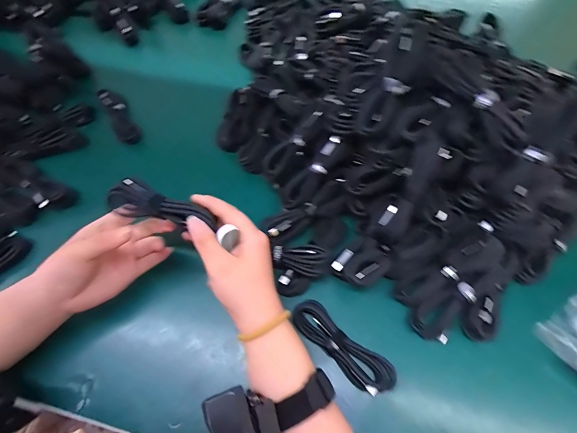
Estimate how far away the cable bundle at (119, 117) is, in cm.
44.3
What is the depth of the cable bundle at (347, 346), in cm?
29.2
